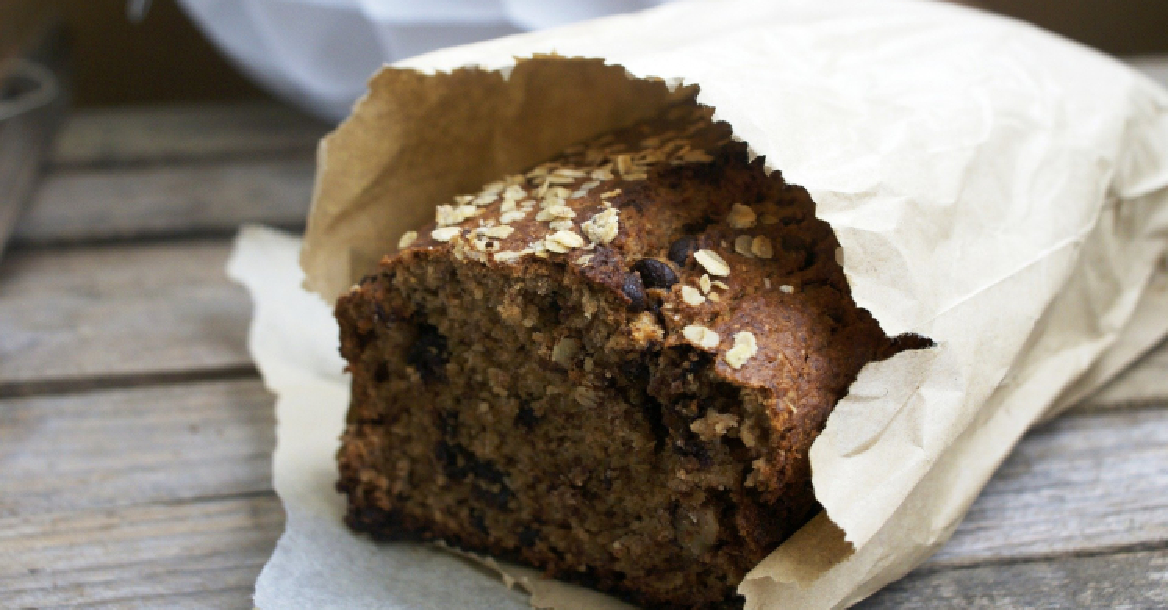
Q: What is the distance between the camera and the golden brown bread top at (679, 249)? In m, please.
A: Roughly 0.348 meters
